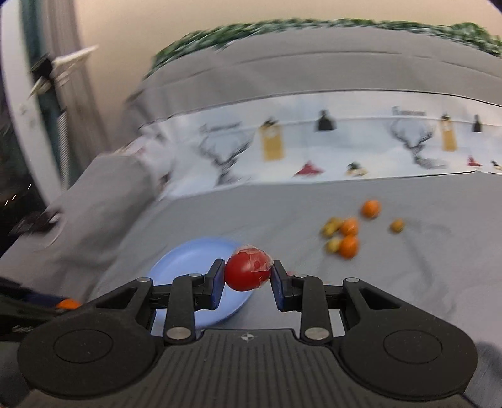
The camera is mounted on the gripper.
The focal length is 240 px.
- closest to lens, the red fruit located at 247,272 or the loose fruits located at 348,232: red fruit
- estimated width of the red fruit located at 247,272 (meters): 0.03
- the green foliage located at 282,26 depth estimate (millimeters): 603
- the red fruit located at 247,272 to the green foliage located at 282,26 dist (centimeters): 82
